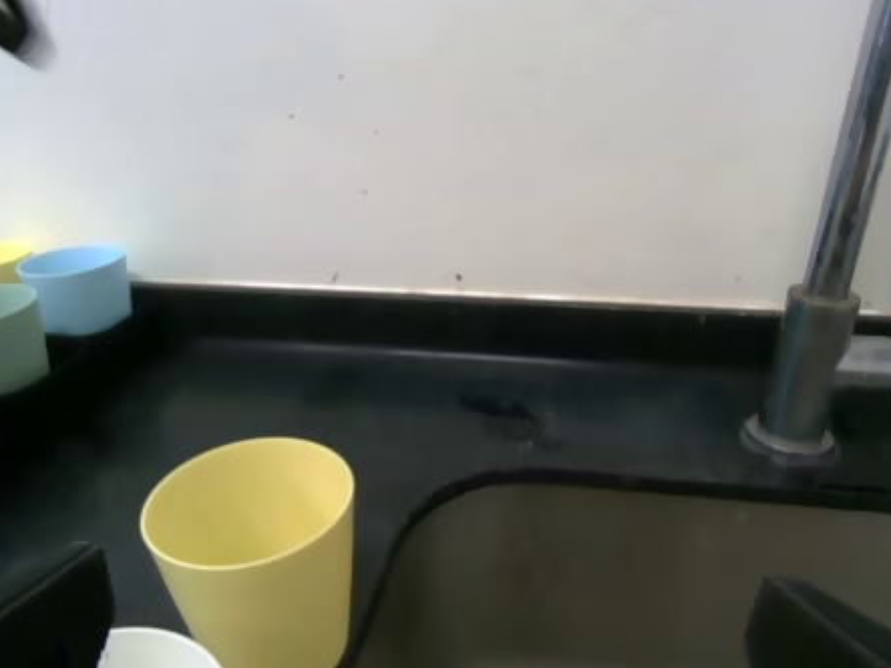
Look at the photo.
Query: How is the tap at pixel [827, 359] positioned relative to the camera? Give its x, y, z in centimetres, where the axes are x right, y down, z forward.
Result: (22.3, -0.2, 36.7)
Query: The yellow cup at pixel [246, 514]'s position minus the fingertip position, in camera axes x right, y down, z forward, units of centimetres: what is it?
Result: (-7.8, 3.0, 18.3)
